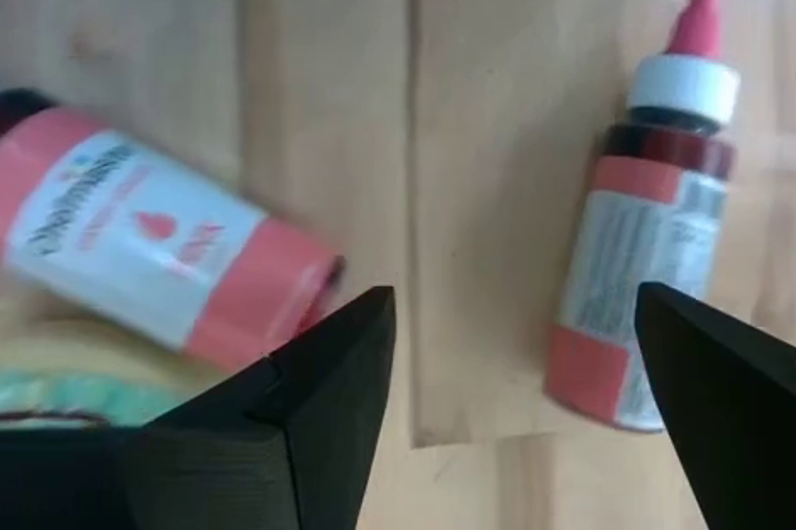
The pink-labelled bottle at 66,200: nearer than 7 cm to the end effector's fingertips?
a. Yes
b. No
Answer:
b
